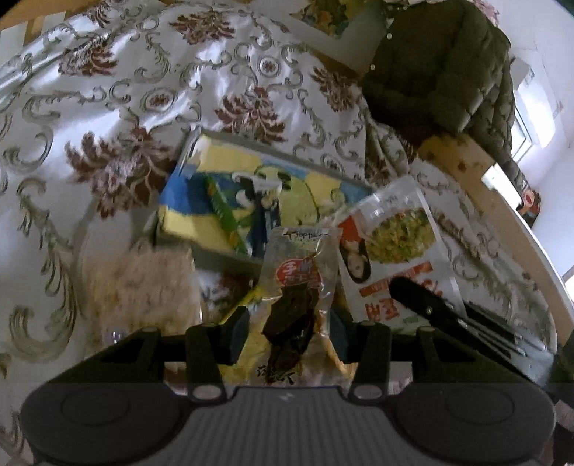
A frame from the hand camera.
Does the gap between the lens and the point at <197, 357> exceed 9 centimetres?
no

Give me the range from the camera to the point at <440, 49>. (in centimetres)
Around 61.6 centimetres.

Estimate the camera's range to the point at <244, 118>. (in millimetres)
523 millimetres or so.

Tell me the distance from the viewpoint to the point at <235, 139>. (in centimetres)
Looks like 42.9 centimetres.

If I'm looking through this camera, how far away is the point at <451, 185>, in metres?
It's 0.625 metres away.

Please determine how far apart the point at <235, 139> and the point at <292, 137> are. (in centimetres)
18.4 centimetres or so.

